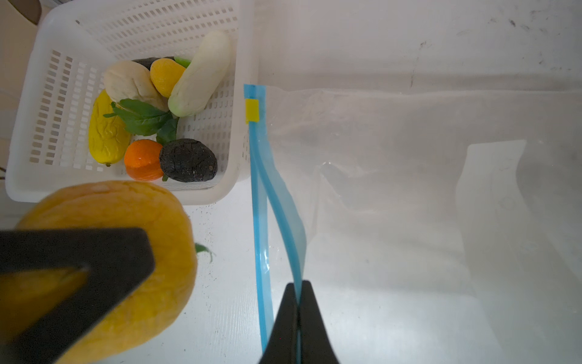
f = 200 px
What's the camera depth reading for the spot at [89, 349]?
A. 1.4 centimetres B. 3.9 centimetres C. 6.7 centimetres D. 2.3 centimetres
Answer:
C.
The zip-top bag seen at [409, 189]: less than 12 centimetres from camera?
A. Yes B. No
Answer:
B.
The zip-top bag seen at [409, 189] to the spot at [491, 208], how far?
A. 8.1 centimetres B. 4.7 centimetres
Answer:
A.
please estimate depth for the spot at [105, 154]
A. 54.3 centimetres B. 32.2 centimetres
Answer:
B.
how far away is the dark eggplant seen at [189, 161] from the camera in this shot
A. 11.9 centimetres B. 26.2 centimetres
Answer:
B.
